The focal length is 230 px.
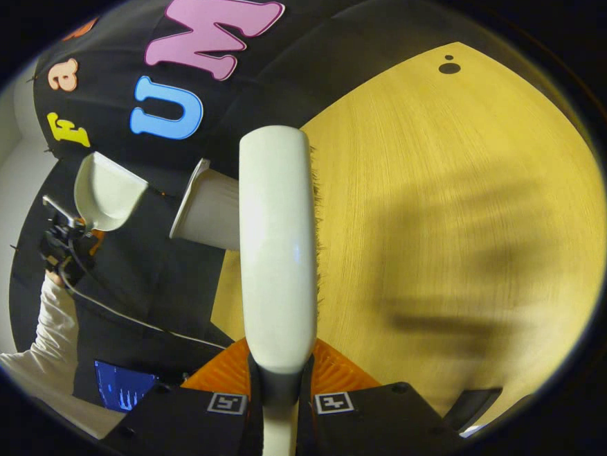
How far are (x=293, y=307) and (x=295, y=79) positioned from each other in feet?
2.244

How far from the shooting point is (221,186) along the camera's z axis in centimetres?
50.1

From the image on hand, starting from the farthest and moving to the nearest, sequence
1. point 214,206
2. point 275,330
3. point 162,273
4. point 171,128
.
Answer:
point 162,273 → point 171,128 → point 214,206 → point 275,330

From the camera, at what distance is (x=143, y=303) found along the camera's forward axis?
1.015 meters

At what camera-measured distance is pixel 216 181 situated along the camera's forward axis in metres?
0.498

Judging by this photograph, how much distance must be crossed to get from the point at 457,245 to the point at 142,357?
4.740ft

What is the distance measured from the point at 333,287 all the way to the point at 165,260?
1.016 meters

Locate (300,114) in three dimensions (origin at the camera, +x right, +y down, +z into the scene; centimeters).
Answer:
(0.0, -43.3, 65.9)

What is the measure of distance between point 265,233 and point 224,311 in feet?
2.475

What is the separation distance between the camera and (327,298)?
357 millimetres

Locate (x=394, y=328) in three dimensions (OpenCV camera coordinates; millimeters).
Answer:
(118, 140, 236)

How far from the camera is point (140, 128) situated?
2.212 feet

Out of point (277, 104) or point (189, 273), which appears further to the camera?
point (189, 273)

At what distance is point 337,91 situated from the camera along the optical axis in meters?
0.545

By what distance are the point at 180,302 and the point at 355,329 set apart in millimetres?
1168

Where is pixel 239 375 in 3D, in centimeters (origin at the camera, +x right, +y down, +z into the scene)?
(-2.8, 7.7, 7.8)

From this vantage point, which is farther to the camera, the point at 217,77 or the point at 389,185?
the point at 217,77

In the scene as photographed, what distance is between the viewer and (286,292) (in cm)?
9.1

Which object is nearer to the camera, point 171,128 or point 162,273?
point 171,128

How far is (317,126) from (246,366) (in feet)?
2.267

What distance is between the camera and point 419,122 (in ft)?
1.018

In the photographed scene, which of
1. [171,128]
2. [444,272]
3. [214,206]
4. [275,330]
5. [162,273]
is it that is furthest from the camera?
[162,273]

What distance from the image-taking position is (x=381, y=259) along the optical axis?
0.985 ft
